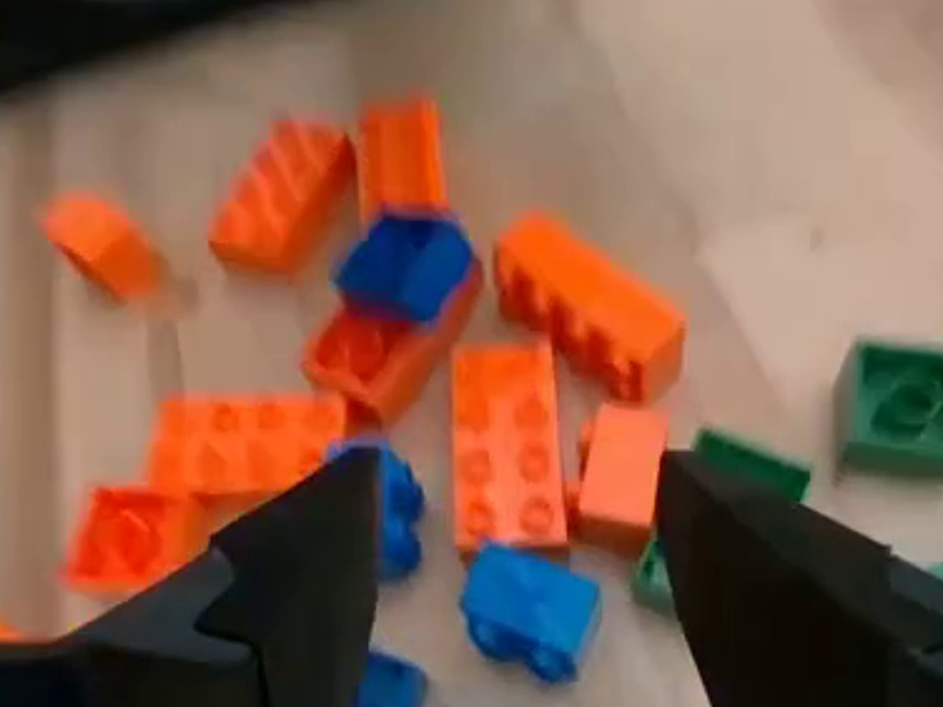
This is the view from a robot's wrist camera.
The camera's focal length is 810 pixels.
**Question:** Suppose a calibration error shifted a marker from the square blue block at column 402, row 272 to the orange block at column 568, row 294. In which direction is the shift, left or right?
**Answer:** right

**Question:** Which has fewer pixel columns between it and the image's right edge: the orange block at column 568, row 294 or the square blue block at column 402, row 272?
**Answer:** the orange block

